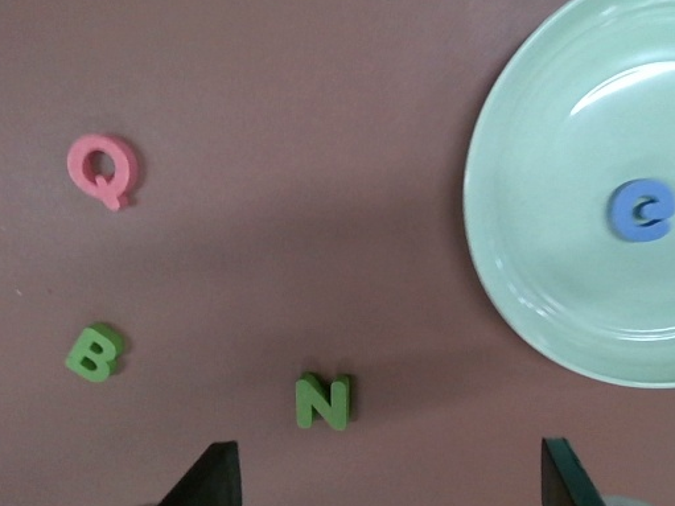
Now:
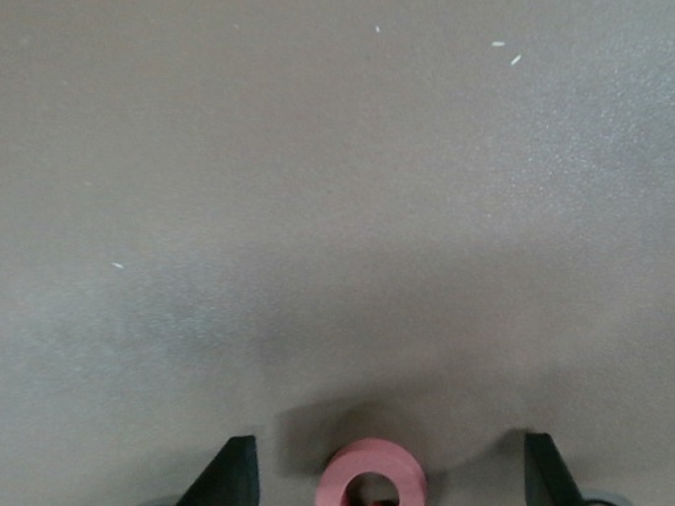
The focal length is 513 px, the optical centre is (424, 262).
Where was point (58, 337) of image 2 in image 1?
out of view
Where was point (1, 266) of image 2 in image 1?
out of view
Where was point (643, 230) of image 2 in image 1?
[253, 10]
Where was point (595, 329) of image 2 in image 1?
[227, 72]
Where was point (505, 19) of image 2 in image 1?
out of view
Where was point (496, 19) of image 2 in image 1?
out of view
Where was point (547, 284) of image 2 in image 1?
[199, 42]
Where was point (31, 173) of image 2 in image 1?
out of view
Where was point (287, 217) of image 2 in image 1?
out of view
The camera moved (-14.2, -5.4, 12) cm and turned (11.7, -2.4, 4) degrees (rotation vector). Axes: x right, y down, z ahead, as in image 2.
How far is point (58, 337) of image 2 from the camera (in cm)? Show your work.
Match in image 1: out of view, so can't triangulate
Estimated depth ~ 16.4 cm
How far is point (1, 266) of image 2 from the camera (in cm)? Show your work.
Match in image 1: out of view, so can't triangulate
Estimated depth ~ 16.4 cm
